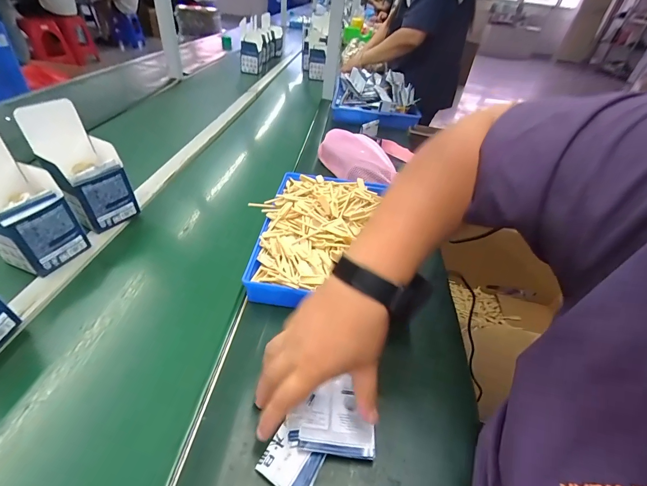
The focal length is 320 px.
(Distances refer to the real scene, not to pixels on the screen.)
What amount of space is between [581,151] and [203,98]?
54.99 inches

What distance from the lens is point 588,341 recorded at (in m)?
0.184

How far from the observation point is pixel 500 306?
3.557 ft

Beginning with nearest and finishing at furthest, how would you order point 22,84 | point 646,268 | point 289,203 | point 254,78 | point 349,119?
point 646,268, point 289,203, point 349,119, point 254,78, point 22,84

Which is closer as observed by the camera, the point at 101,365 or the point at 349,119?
the point at 101,365

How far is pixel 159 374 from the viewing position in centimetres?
43.1

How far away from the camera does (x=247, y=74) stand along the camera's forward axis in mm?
1441

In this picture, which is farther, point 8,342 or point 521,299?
point 521,299

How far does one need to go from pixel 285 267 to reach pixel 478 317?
784 millimetres

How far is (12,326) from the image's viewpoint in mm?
383

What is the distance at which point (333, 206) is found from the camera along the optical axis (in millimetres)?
542

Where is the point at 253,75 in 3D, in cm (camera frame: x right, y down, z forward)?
(-31.7, -75.7, 145.2)

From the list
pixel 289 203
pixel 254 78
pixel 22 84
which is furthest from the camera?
pixel 22 84

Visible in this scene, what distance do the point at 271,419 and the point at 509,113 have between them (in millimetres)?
350

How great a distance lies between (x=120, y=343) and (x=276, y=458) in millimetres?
253

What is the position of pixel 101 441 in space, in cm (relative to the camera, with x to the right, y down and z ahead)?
(-24.7, 22.1, 35.8)

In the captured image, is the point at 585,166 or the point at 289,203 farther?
the point at 289,203

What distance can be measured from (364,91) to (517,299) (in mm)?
881

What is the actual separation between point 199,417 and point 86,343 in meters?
0.180

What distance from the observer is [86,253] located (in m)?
0.502

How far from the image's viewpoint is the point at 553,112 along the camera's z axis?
0.851 ft

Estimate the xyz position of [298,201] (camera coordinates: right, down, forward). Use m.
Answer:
(-0.042, -0.071, 0.553)

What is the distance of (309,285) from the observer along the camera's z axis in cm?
43.6
